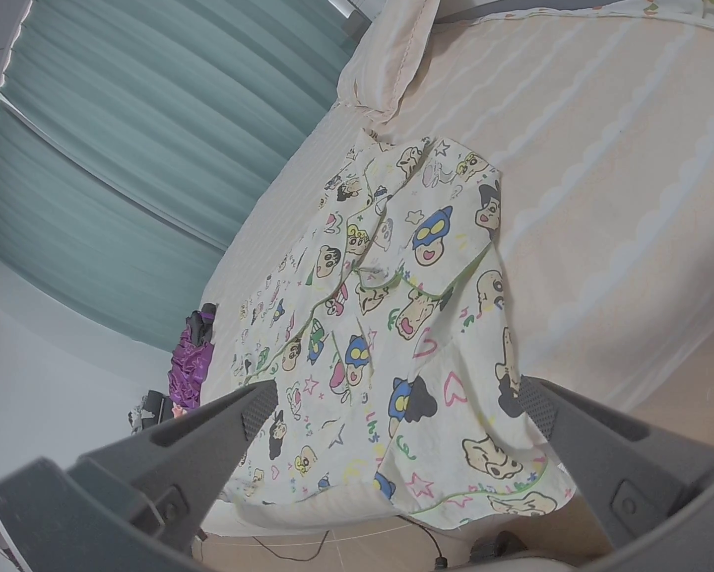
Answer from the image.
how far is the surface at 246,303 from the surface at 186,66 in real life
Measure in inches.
approx. 59.6 in

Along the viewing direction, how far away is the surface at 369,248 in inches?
approx. 12.5 in

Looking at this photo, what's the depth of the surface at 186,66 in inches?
approx. 40.4 in

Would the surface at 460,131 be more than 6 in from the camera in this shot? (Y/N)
Y

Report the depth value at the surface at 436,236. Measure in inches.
approx. 8.6 in

